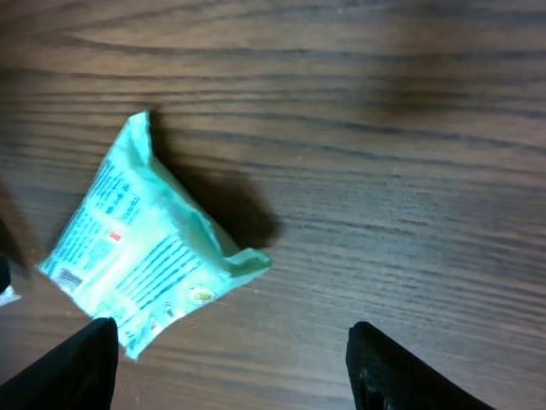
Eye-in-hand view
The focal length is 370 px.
Need the closer of pixel (75, 183) and pixel (132, 195) to the camera.
(1) pixel (132, 195) (2) pixel (75, 183)
1
Tell me the distance from the viewpoint to pixel (304, 306).
(1) 9.4 centimeters (2) 5.1 centimeters (3) 17.2 centimeters (4) 31.5 centimeters
3
Pixel (113, 108) from pixel (132, 195), distance?
(1) 4.0 centimeters (2) 2.0 centimeters
1
Can you tell if pixel (60, 210) is closer to the camera than pixel (113, 108)?
(1) Yes (2) No
2
